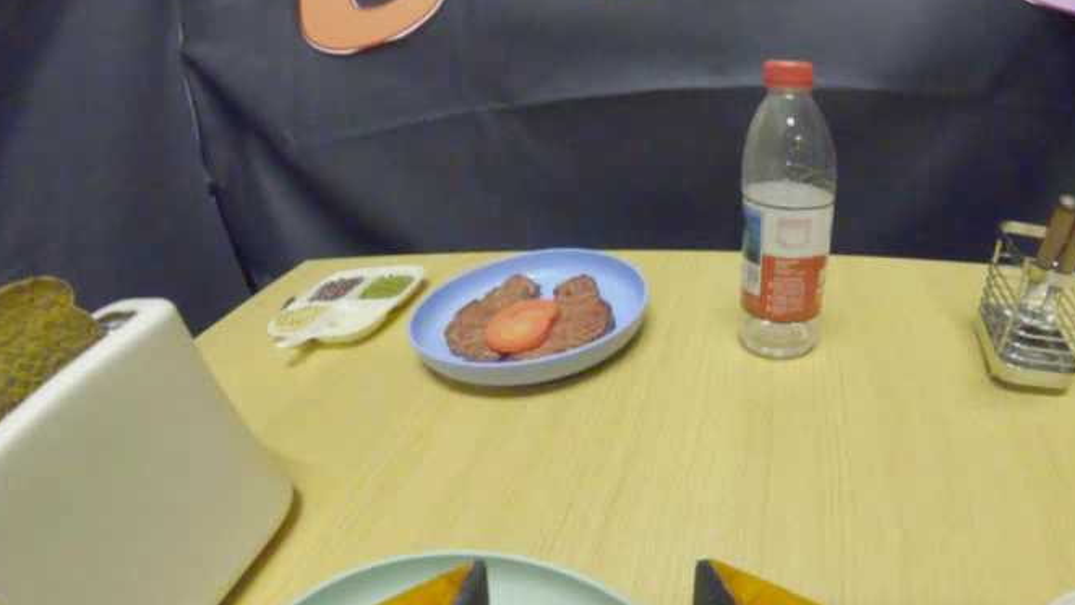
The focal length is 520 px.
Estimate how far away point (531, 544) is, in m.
0.251
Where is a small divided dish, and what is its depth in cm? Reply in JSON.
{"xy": [338, 312], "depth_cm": 51.0}
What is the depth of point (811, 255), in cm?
32.1
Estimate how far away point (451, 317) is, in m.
0.474
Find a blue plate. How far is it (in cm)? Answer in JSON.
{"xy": [547, 266], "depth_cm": 52.7}
